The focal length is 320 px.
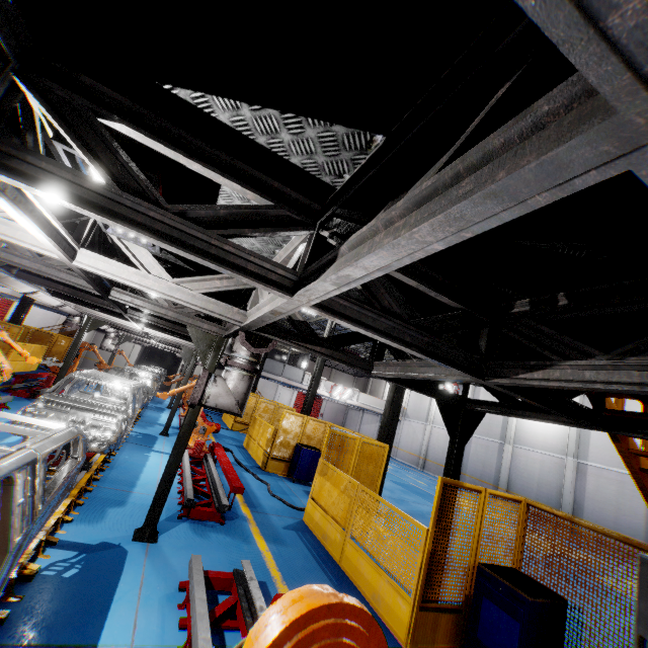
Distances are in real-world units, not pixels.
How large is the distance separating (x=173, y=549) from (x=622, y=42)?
668cm

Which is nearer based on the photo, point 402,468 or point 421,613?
point 421,613

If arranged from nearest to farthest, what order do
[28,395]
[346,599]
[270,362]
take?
[346,599] < [28,395] < [270,362]

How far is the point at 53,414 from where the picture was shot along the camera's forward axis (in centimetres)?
679

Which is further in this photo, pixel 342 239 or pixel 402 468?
pixel 402 468

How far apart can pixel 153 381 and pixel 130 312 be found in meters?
9.28

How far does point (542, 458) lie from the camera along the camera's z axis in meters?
20.6

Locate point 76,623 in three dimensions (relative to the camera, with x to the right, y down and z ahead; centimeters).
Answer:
(-250, 302, 327)

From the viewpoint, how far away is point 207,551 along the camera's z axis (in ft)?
17.4

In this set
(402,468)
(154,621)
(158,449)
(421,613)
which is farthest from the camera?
(402,468)

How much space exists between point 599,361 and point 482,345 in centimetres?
98

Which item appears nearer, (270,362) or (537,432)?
(537,432)

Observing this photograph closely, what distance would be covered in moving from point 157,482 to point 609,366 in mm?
8639

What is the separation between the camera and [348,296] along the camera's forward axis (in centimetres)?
431

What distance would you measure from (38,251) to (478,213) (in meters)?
4.21

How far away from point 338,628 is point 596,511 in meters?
24.0

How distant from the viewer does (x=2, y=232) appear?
3293 mm

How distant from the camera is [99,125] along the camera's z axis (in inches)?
76.5

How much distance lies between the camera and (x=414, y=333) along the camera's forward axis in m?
2.83

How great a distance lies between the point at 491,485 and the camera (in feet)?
75.0

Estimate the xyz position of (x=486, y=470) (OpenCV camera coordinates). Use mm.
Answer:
(11842, 10661, 23609)

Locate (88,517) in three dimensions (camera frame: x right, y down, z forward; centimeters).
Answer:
(-380, 313, 523)

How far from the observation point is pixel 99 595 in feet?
12.2
